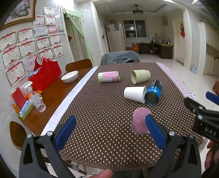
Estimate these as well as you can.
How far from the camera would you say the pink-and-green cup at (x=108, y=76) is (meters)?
around 0.50 m
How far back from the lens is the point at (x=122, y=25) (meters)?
around 3.63 m
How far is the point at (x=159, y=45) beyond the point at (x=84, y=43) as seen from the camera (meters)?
around 0.95 m
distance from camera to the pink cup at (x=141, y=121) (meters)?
around 0.20 m
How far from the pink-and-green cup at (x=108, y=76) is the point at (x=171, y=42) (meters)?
around 4.19 m
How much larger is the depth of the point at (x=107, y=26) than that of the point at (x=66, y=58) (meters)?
around 1.61 m
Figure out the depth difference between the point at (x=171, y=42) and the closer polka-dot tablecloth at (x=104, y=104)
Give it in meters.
around 2.22 m
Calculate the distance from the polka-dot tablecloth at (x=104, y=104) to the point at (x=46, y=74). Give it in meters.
around 0.76 m
